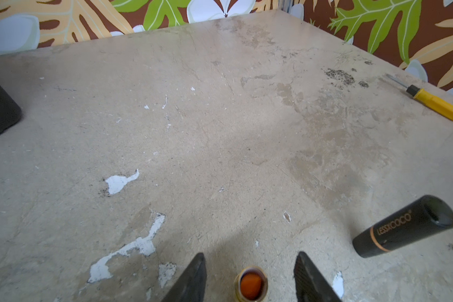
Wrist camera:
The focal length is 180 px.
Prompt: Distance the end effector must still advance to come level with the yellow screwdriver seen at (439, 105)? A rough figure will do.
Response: 25 cm.

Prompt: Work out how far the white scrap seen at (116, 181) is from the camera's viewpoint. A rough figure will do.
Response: 18 cm.

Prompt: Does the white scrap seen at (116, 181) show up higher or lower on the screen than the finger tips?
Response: Higher.

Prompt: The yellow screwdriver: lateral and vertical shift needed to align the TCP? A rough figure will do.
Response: 31 cm right, then 3 cm up.

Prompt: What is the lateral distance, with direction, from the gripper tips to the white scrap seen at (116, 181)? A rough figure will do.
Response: 14 cm left.

